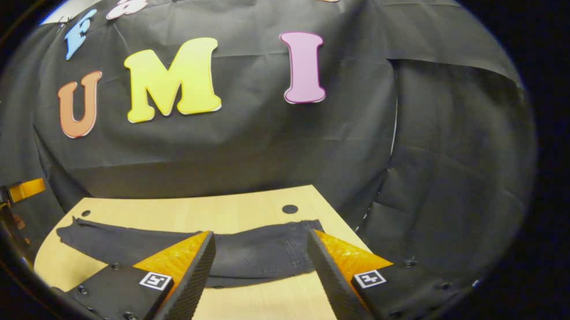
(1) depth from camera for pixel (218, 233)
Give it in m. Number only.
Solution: 0.460
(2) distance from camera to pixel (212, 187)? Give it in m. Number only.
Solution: 0.655
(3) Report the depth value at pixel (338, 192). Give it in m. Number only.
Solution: 0.799
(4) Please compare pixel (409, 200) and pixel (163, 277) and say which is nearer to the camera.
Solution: pixel (163, 277)
